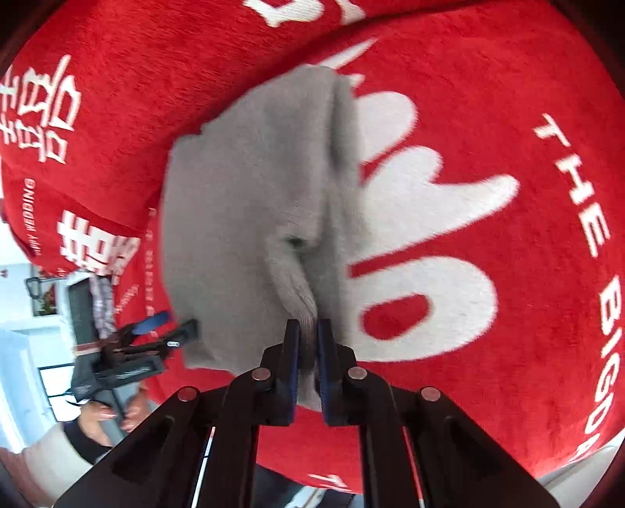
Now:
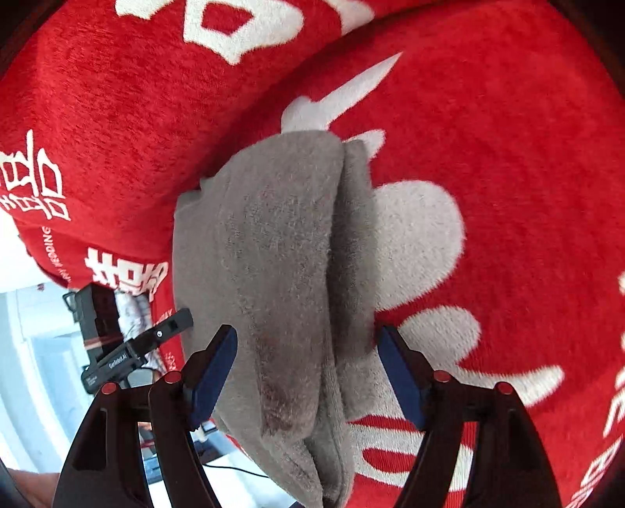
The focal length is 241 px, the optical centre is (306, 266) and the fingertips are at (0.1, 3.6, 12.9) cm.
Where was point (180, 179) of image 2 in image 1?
[194, 115]
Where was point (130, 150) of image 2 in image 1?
[165, 78]
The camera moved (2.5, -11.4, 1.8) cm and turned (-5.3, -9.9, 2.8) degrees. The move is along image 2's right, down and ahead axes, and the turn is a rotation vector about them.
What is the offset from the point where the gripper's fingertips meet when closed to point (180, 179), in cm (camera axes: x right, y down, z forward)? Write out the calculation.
In image 1: (194, 115)
Lens distortion: too large to triangulate
Depth by eye ≈ 22.6 cm
Right of the camera ≈ -13.8 cm
Down from the camera ≈ -9.5 cm
From the fingertips = (right, down, depth) - fingertips = (-13.8, -9.5, 22.6) - (0.1, 3.6, 12.9) = (-13.9, -13.1, 9.7) cm
If I closed now, would that point be between the fingertips? no
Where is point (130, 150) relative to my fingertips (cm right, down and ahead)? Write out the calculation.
In image 1: (165, 78)
Lens distortion: too large to triangulate
Depth by eye ≈ 16.0 cm
Right of the camera ≈ -16.3 cm
Down from the camera ≈ -10.8 cm
From the fingertips = (right, down, depth) - fingertips = (-16.3, -10.8, 16.0) - (0.1, 3.6, 12.9) = (-16.4, -14.4, 3.1) cm
If I closed now, would that point be between the fingertips? no
